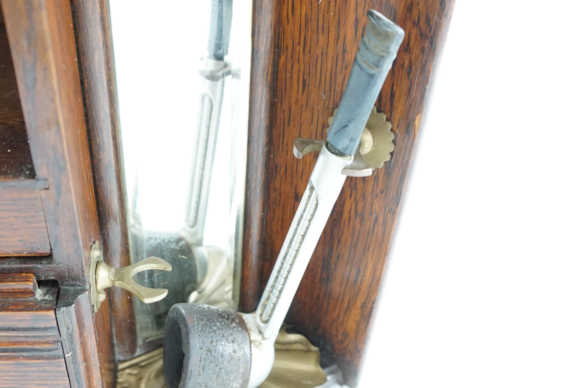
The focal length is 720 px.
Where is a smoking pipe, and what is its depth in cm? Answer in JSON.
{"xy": [249, 337], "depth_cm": 28.7}
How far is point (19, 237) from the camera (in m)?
0.228
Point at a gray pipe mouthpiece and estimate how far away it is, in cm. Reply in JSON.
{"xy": [364, 82], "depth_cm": 21.8}
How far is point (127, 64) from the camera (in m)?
0.244
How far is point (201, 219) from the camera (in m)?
0.295
